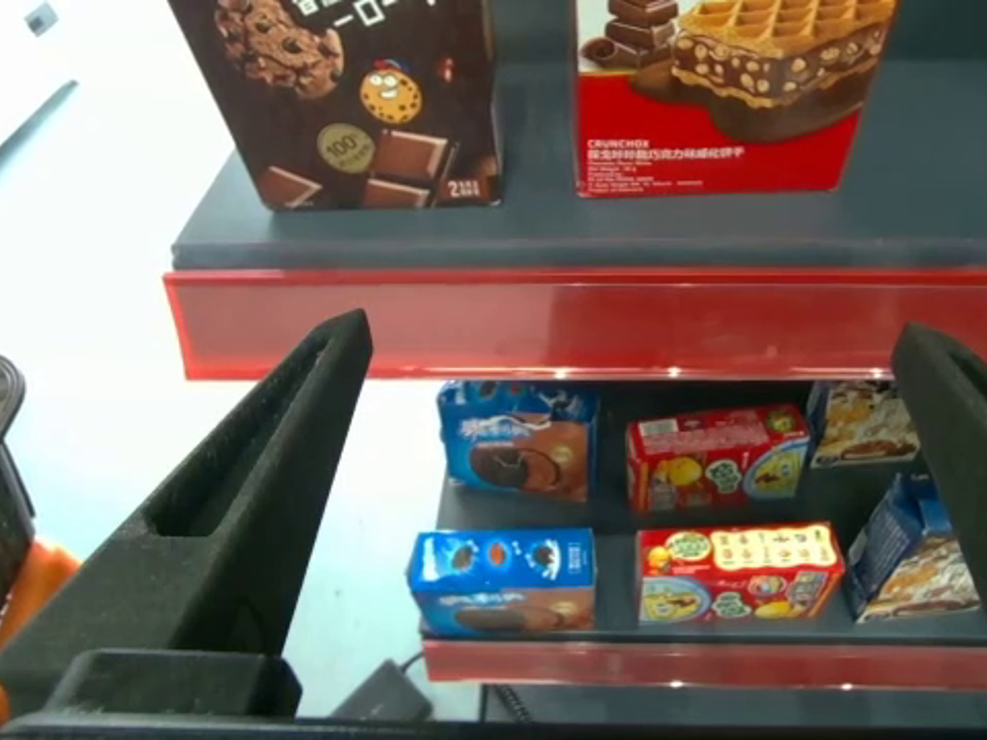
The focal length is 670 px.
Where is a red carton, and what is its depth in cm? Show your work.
Position in the image: (716, 457)
Edges: (627, 467), (807, 450)
Size in pixels = sqrt((807 - 627)**2 + (467 - 450)**2) = 181 px
True size ~ 15.1 cm
Depth = focal length * true size / size in pixels = 670 * 15.1 / 181 = 55.9 cm
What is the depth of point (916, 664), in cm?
52.1
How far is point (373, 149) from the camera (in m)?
0.226
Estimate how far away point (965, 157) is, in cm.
25.7
